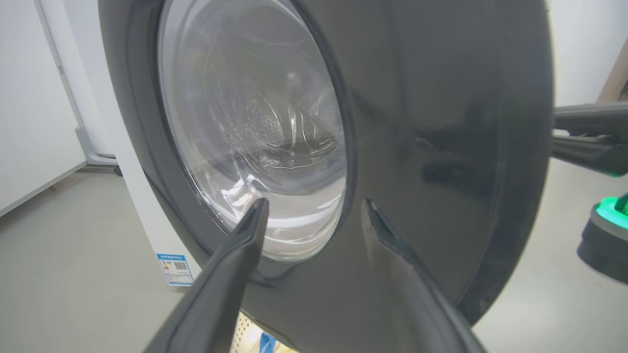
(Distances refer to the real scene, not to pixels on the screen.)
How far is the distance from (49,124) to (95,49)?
90.5cm

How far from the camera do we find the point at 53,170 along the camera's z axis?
2.969 feet

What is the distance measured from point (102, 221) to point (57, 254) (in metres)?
0.158

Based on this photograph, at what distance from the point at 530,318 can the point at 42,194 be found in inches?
67.17

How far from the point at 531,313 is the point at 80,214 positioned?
1407 mm

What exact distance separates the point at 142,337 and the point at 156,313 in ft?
0.181

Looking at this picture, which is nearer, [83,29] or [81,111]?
[83,29]

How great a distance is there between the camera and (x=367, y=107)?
0.130 meters

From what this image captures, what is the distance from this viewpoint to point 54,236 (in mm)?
739

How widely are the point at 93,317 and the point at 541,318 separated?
1.045 metres

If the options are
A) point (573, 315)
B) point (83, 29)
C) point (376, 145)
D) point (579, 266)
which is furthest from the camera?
point (579, 266)

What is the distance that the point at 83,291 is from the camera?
577 mm

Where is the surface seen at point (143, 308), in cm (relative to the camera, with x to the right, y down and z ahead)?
(-39.2, 32.5, 54.9)

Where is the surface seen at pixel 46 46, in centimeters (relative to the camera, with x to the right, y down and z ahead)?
(-100.0, -46.5, 84.9)

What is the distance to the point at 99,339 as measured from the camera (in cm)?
48.3

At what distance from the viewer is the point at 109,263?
65.6 centimetres

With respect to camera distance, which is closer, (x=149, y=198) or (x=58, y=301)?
(x=149, y=198)

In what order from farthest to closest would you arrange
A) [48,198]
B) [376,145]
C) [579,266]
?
[48,198]
[579,266]
[376,145]

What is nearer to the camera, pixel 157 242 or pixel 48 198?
pixel 157 242

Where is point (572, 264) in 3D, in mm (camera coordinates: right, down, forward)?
(784, 287, 680)

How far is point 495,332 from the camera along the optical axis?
1.705ft

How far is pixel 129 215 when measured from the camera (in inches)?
33.24

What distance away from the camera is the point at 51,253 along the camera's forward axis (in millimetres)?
677
